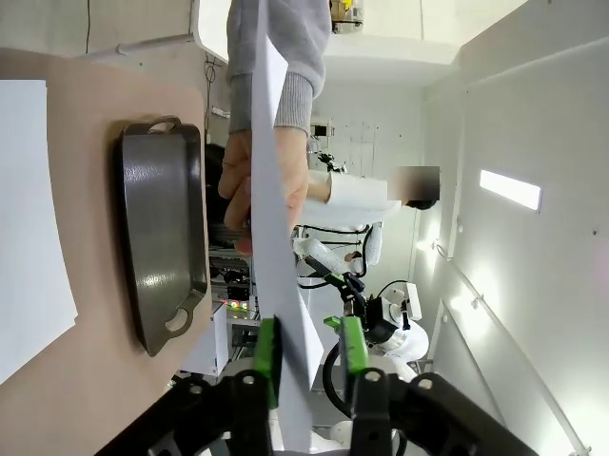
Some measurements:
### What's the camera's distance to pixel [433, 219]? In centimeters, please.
472.0

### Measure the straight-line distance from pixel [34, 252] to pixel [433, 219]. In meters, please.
4.938

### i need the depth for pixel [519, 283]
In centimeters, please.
229.4

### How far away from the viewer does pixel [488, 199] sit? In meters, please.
2.947

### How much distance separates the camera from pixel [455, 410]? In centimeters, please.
7.9

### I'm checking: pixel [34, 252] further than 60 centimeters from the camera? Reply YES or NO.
NO

